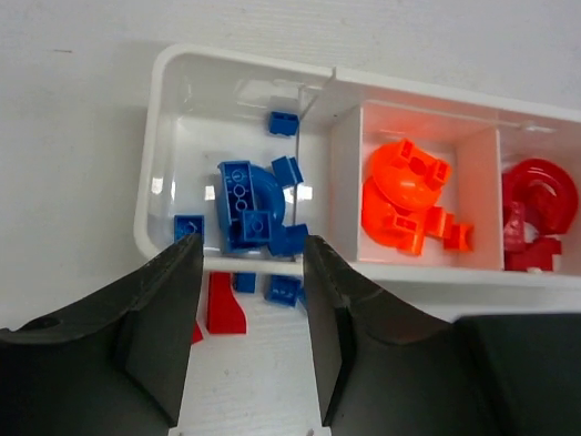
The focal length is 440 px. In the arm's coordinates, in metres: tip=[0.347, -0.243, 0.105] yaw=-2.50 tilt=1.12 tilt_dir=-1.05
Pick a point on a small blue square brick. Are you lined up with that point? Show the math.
Small blue square brick: pixel (187, 224)
Where the gripper would land if it went straight down: (240, 253)
Error right in the picture ≈ -0.021 m
Error up in the picture ≈ 0.018 m
Picture right, in the arm's axes = (cos(yaw), sin(yaw)) = (cos(-2.50), sin(-2.50)) = (-0.801, -0.598)
Picture up, in the arm's axes = (-sin(yaw), cos(yaw)) = (0.598, -0.801)
Move = error right × picture right + error up × picture up = -0.021 × (-0.801, -0.598) + 0.018 × (0.598, -0.801) = (0.028, -0.002) m
Goal = tip + move = (0.347, -0.243) + (0.028, -0.002) = (0.375, -0.245) m
Distance to move = √(0.028² + (-0.002)²) = 0.028 m
Lined up (within 0.02 m)? 0.028 ≥ 0.02, so no
